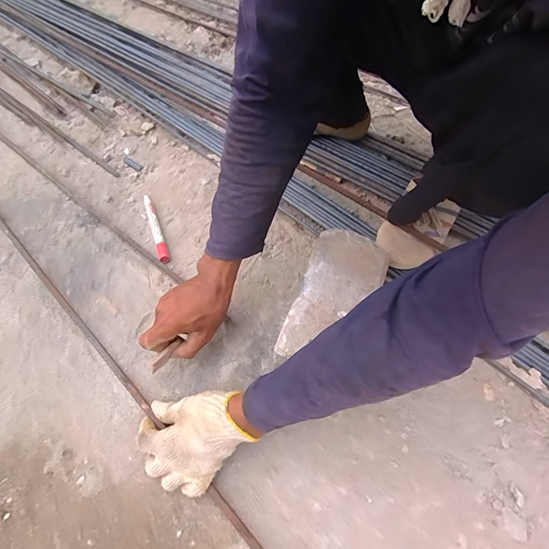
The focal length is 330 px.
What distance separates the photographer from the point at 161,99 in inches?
31.15

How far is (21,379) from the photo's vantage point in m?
0.458

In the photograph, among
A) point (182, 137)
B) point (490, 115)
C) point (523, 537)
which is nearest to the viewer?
point (490, 115)

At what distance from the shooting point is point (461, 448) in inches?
16.41

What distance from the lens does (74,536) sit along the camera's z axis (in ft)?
1.263

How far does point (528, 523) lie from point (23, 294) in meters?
0.751

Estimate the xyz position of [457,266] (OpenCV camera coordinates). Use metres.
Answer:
(0.131, -0.006, 0.235)

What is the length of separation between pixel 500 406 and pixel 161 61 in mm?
1001

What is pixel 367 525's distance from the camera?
382 mm

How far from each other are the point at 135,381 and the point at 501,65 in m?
0.512

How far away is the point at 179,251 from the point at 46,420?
30.3 cm

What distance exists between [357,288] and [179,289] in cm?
23.1

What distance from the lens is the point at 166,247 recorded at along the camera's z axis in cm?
56.5

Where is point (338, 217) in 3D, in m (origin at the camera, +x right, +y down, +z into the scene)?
(0.114, -0.103, 0.587)

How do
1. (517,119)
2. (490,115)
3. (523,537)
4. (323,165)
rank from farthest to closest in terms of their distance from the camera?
1. (323,165)
2. (523,537)
3. (490,115)
4. (517,119)

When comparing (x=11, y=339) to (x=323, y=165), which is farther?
(x=323, y=165)

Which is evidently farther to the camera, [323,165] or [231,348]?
[323,165]

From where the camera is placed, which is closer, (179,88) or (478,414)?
(478,414)

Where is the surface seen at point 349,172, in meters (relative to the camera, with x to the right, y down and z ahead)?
(0.147, -0.199, 0.638)

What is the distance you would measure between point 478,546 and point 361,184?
54.7cm

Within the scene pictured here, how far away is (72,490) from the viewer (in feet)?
1.327

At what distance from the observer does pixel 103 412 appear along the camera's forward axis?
44.1cm

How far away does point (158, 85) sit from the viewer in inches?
31.94
